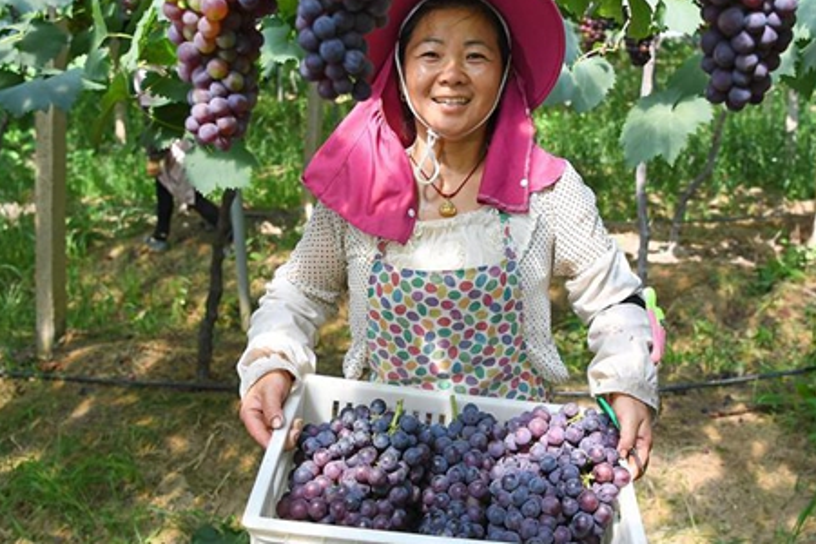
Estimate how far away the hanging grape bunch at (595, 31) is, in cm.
395.5
